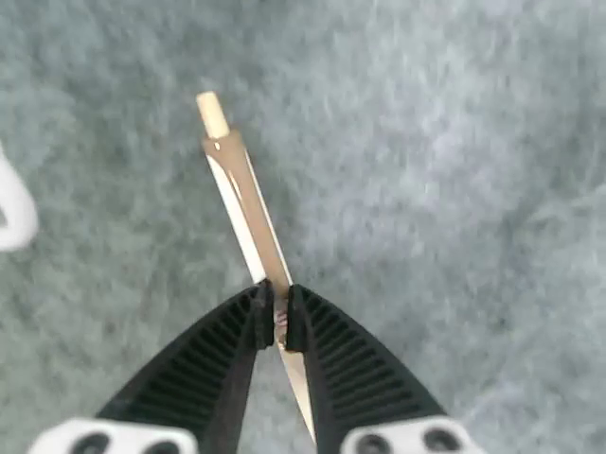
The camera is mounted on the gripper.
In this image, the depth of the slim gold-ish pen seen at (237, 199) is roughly 120mm.
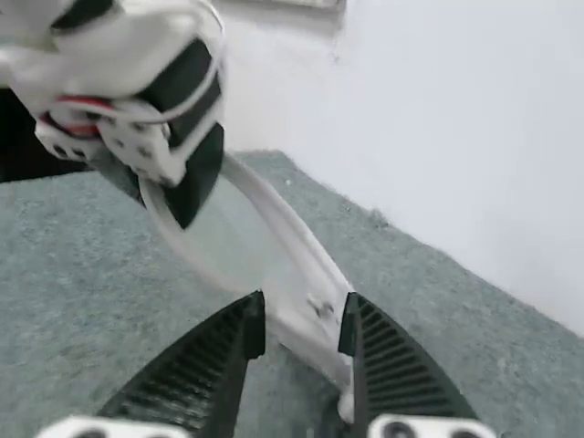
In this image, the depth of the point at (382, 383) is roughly 88mm.
